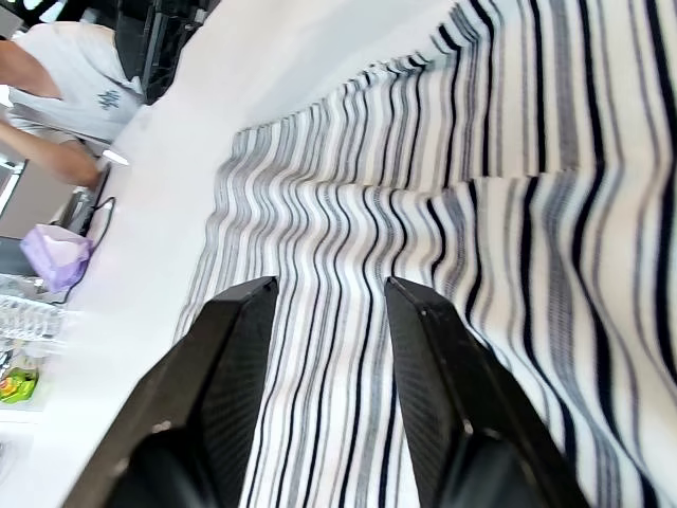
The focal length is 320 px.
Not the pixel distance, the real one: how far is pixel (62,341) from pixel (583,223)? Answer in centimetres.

70.9

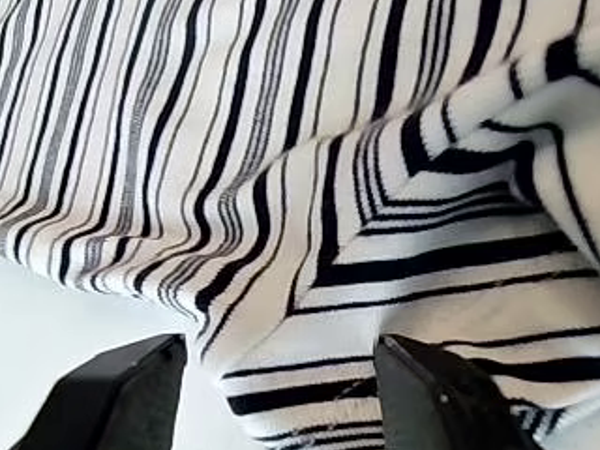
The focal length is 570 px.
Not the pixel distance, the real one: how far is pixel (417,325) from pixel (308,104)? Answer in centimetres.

6.5

